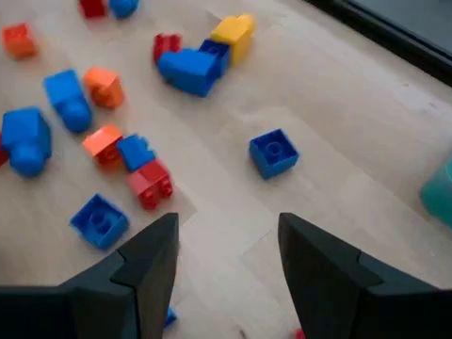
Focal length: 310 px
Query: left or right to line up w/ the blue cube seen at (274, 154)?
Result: right
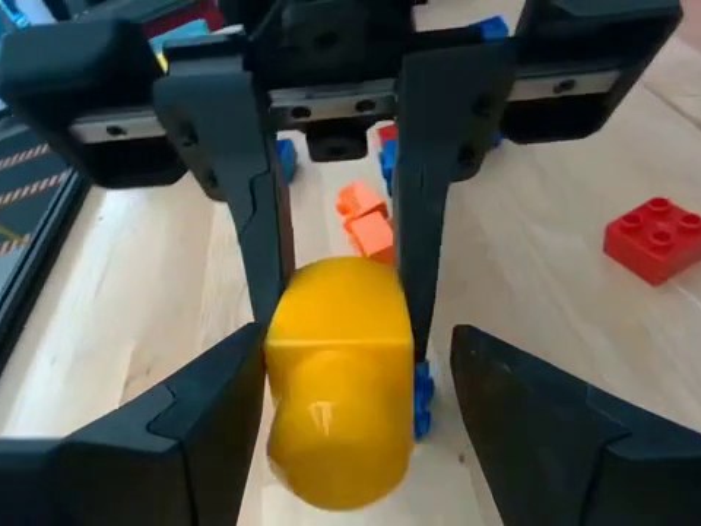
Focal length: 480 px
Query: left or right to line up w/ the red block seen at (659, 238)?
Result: right
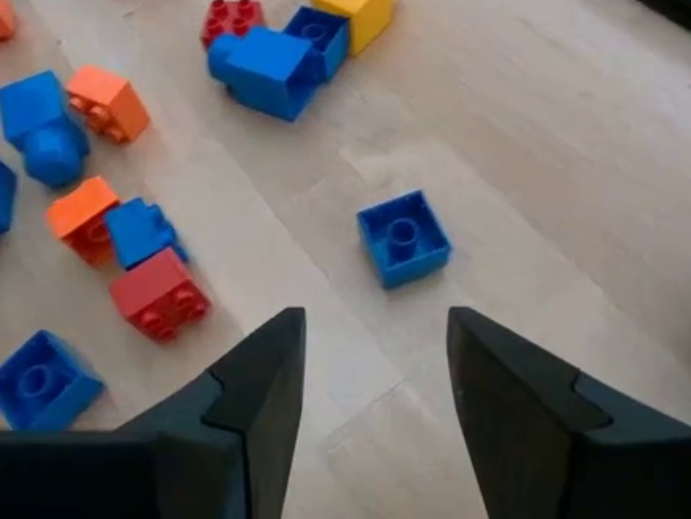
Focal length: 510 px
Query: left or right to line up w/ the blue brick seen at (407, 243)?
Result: right
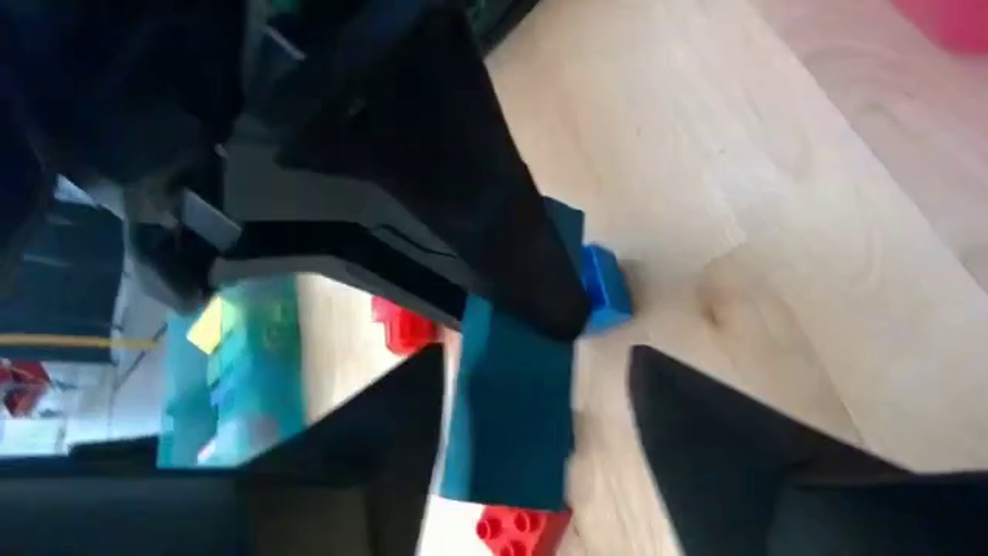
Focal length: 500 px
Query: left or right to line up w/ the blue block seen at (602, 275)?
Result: right
